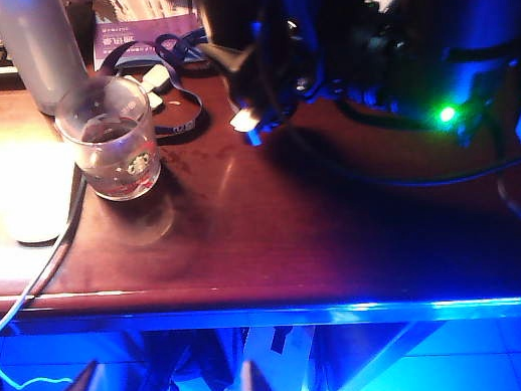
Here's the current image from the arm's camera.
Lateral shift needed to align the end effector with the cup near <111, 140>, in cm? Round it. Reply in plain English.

Lining my fingers up with the cup near <111, 140> takes a sideways move of 9cm to the left.

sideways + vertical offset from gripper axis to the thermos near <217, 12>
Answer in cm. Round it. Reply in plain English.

To line the gripper up with the thermos near <217, 12> in its own frame, it should move 1cm to the right and 3cm up.

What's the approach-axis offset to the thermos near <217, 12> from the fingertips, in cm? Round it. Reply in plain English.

The thermos near <217, 12> lies ahead of the gripper tips, along the gripper axis, by 26cm.

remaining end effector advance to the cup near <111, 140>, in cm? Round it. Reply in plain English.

Measured along the approach axis, the fingertips are short of the cup near <111, 140> by 30cm.

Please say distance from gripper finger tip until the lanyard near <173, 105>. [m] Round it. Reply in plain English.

From the end effector fingertips to the lanyard near <173, 105> it is 0.44m.

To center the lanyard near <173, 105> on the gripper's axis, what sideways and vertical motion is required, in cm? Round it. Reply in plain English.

The in-plane displacement from the gripper axis to the lanyard near <173, 105> amounts to 4cm to the left and 9cm down.

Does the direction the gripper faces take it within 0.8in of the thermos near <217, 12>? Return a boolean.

False

